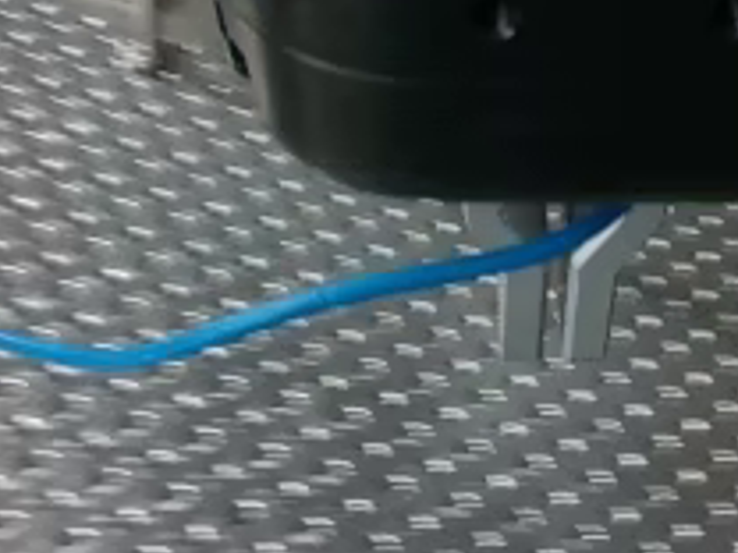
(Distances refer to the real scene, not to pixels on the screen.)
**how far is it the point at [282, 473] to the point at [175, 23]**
Roughly 21.3 centimeters.

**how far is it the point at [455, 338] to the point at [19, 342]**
Roughly 13.7 centimeters.

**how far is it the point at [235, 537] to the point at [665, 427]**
Roughly 14.2 centimeters.

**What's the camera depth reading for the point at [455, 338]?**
Roughly 36.5 centimeters.

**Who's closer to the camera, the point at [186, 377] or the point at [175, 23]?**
The point at [186, 377].

